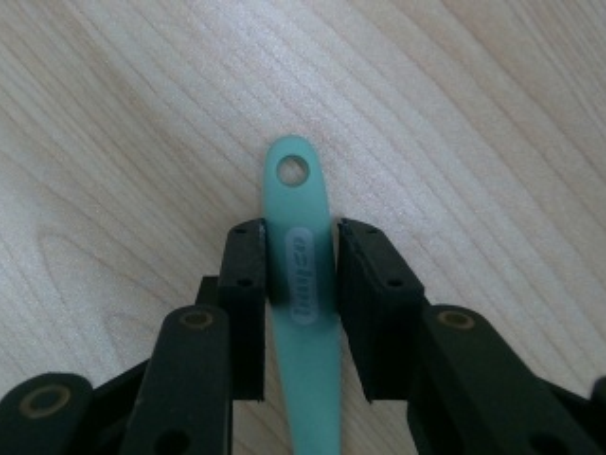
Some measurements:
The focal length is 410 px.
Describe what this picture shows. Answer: A black two-fingered gripper is positioned around a teal handle with a hole at its end, above a light wood-grain surface.
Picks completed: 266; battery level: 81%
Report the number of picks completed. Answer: 266 picks have been completed.
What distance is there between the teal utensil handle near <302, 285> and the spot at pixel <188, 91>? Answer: approximately 5.7 cm
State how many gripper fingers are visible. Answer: Two gripper fingers
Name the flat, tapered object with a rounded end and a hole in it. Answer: A teal utensil handle
